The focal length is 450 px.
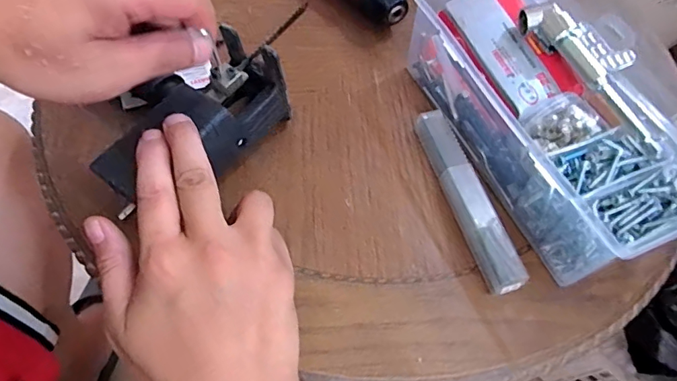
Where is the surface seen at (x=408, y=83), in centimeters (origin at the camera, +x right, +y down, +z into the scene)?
(6.2, -9.6, 40.2)

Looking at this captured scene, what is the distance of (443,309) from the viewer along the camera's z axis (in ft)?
0.974

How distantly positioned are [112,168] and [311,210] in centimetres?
13.5

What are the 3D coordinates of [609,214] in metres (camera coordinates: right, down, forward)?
(0.169, 0.015, 0.279)

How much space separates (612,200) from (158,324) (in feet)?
0.907

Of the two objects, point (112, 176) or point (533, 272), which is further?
point (533, 272)

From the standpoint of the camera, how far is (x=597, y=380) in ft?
2.294

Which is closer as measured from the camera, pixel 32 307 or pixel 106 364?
pixel 32 307

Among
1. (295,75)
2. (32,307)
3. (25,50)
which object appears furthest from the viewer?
(32,307)

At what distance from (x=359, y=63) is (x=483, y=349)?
25.9 cm

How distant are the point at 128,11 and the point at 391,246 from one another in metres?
0.213

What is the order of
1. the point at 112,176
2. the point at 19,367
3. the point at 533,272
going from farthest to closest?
the point at 19,367, the point at 533,272, the point at 112,176

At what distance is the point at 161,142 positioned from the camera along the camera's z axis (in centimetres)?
26.9

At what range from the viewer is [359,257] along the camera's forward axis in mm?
313

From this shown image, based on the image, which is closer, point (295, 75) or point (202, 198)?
point (202, 198)

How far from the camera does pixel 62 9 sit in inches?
7.89

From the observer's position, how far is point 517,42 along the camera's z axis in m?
0.339

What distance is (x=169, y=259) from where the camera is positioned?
232 millimetres

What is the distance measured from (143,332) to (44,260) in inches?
14.39

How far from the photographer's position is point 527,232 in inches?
12.88

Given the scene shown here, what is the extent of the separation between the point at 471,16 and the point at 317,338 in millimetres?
271

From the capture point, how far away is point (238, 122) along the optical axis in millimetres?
310

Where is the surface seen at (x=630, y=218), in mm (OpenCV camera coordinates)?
(179, 17, 275)
